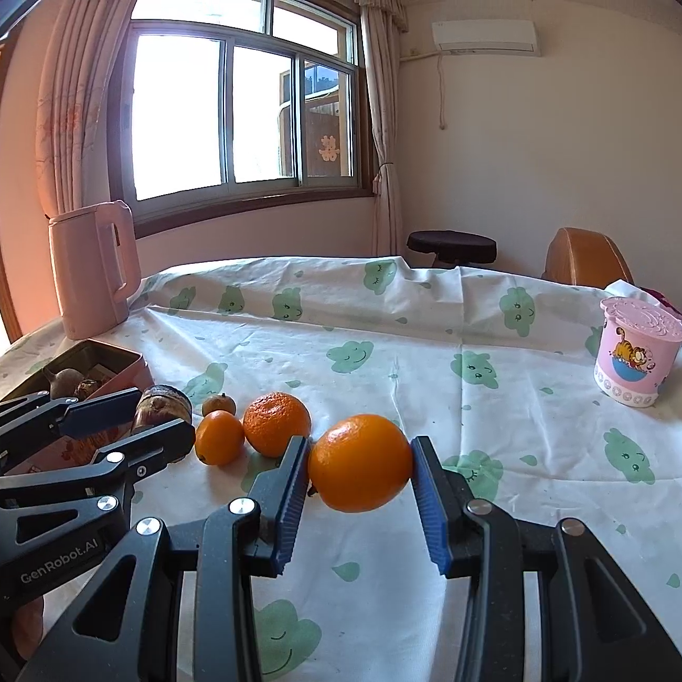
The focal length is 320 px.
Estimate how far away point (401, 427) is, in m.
0.23
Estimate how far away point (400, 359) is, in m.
0.31
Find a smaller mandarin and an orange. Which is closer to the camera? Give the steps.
Smaller mandarin: pixel (221, 436), depth ≈ 19.1 cm
Orange: pixel (360, 462), depth ≈ 10.2 cm
Depths: 10.2 < 19.1
Closer to the camera: orange
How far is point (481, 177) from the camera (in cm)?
192.6
